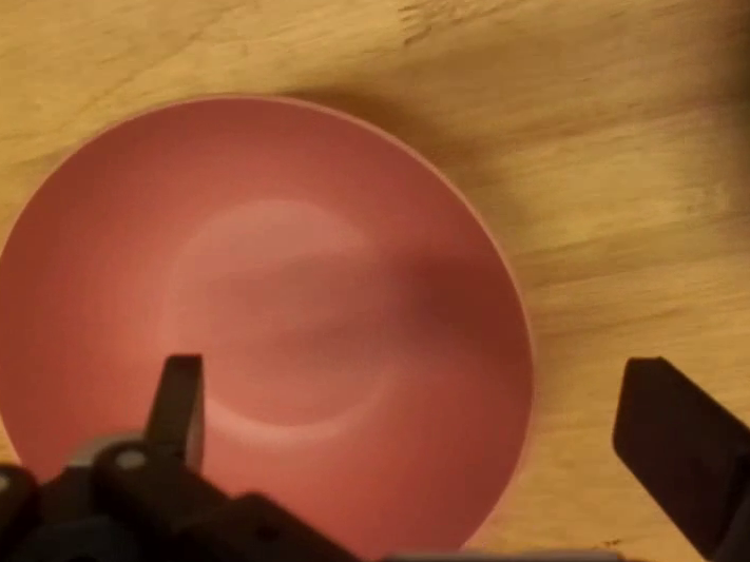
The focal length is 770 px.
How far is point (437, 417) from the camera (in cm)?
28.3
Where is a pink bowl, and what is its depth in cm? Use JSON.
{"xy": [242, 235], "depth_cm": 29.4}
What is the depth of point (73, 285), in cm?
28.4
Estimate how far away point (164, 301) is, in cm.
30.7
